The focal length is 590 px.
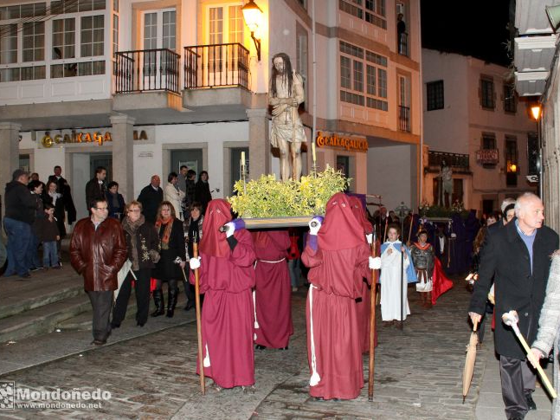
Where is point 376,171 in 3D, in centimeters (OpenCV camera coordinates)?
(459, -182, 2806)

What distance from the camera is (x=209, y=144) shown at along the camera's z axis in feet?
64.9

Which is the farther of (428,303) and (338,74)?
(338,74)

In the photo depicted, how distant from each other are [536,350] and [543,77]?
893 centimetres

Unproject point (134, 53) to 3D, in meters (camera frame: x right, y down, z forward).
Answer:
(-4.49, -4.84, 18.19)

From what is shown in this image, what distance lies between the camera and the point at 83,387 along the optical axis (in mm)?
6786

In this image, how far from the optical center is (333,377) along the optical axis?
6213 mm

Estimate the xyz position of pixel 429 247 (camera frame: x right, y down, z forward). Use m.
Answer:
(3.14, 0.78, 12.34)

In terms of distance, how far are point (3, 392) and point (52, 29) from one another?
48.4 ft

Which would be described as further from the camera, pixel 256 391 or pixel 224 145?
pixel 224 145

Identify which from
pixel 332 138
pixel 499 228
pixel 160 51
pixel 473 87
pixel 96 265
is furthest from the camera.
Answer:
pixel 473 87

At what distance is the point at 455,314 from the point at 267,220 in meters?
6.04

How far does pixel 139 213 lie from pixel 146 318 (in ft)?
6.04

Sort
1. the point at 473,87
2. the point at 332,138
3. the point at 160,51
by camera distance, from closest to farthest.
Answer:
the point at 160,51 < the point at 332,138 < the point at 473,87

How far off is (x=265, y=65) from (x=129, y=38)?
175 inches

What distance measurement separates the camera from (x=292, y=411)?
596 cm

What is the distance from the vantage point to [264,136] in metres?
17.5

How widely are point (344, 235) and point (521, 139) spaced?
113 ft

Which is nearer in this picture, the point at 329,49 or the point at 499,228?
the point at 499,228

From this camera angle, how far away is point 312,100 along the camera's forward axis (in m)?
21.1

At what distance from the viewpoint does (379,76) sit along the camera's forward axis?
2477 cm

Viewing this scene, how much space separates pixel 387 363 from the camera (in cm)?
778

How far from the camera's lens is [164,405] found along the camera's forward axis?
245 inches
